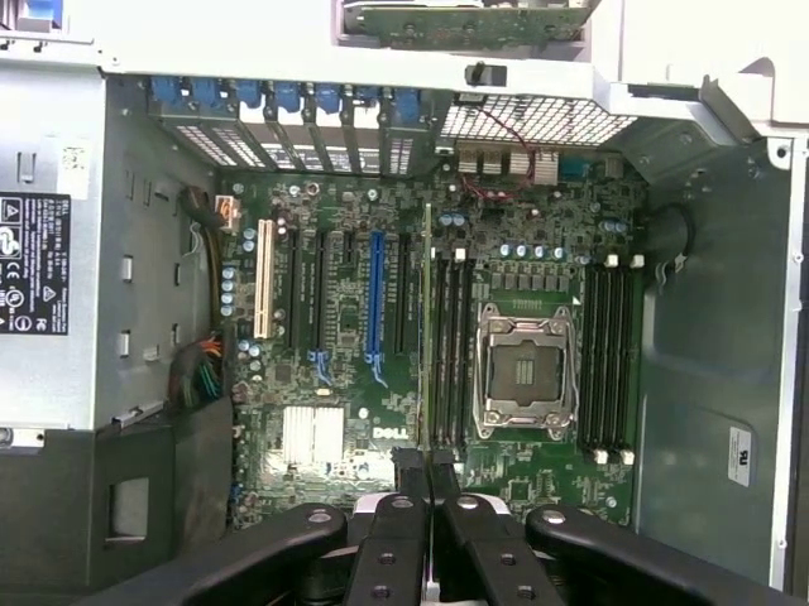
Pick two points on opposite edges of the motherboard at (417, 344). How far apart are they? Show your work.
Actual size ≈ 30.6 cm
Edge pixels: (234, 346), (637, 342)
Size in pixels = sqrt((637 - 234)^2 + (346 - 342)^2) = 403 px
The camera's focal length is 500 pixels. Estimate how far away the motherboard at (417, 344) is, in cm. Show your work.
Depth = focal length * actual size / size in pixels = 500 * 30.6 / 403 = 38.0 cm
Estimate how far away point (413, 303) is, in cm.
37.7
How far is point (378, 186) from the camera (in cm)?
37.6
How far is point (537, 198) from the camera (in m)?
0.380
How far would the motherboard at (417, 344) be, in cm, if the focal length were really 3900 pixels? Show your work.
Depth = focal length * actual size / size in pixels = 3900 * 30.6 / 403 = 296.1 cm
